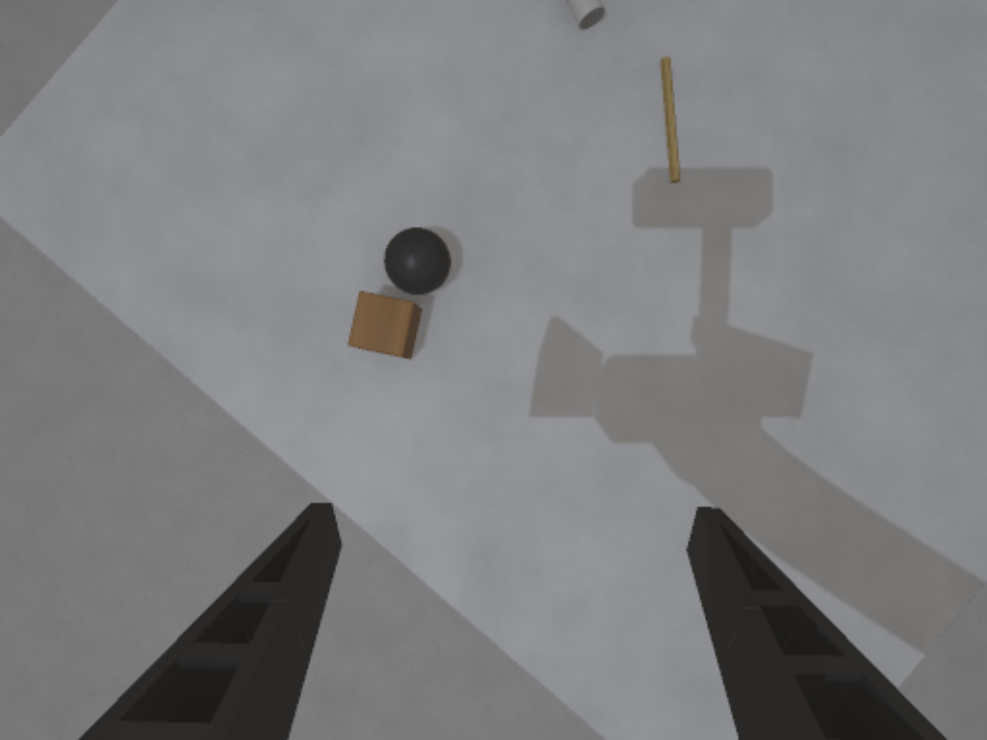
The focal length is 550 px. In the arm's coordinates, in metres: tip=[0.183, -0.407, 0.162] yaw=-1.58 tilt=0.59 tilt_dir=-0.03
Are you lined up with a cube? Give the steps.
Cube: at (384, 324)
Spot straight below the gripper: (506, 432)
Gap right in the picture ≈ -0.071 m
Gap up in the picture ≈ 0.063 m
Picture right, in the arm's axes = (cos(yaw), sin(yaw)) = (cos(-1.58), sin(-1.58)) = (-0.009, -1.000)
Picture up, in the arm's axes = (-sin(yaw), cos(yaw)) = (1.000, -0.009)
Move = gap right * picture right + gap up * picture up = -0.071 * (-0.009, -1.000) + 0.063 * (1.000, -0.009) = (0.064, 0.070) m
Goal = tip + move = (0.183, -0.407) + (0.064, 0.070) = (0.247, -0.337) m
Distance to move = sqrt(0.064^2 + 0.070^2) = 0.095 m
Lined up (within 0.02 m)? 0.095 >= 0.02, so no
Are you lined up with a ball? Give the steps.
Ball: at (417, 261)
Spot straight below the gripper: (506, 432)
Gap right in the picture ≈ -0.051 m
Gap up in the picture ≈ 0.100 m
Picture right, in the arm's axes = (cos(yaw), sin(yaw)) = (cos(-1.58), sin(-1.58)) = (-0.009, -1.000)
Picture up, in the arm's axes = (-sin(yaw), cos(yaw)) = (1.000, -0.009)
Move = gap right * picture right + gap up * picture up = -0.051 * (-0.009, -1.000) + 0.100 * (1.000, -0.009) = (0.100, 0.050) m
Goal = tip + move = (0.183, -0.407) + (0.100, 0.050) = (0.283, -0.357) m
Distance to move = sqrt(0.100^2 + 0.050^2) = 0.112 m
Lined up (within 0.02 m)? 0.112 >= 0.02, so no
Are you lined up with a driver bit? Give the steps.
Driver bit: at (669, 120)
Spot straight below the gripper: (506, 432)
Gap right in the picture ≈ 0.101 m
Gap up in the picture ≈ 0.195 m
Picture right, in the arm's axes = (cos(yaw), sin(yaw)) = (cos(-1.58), sin(-1.58)) = (-0.009, -1.000)
Picture up, in the arm's axes = (-sin(yaw), cos(yaw)) = (1.000, -0.009)
Move = gap right * picture right + gap up * picture up = 0.101 * (-0.009, -1.000) + 0.195 * (1.000, -0.009) = (0.194, -0.103) m
Goal = tip + move = (0.183, -0.407) + (0.194, -0.103) = (0.377, -0.510) m
Distance to move = sqrt(0.194^2 + (-0.103)^2) = 0.220 m
Lined up (within 0.02 m)? 0.220 >= 0.02, so no
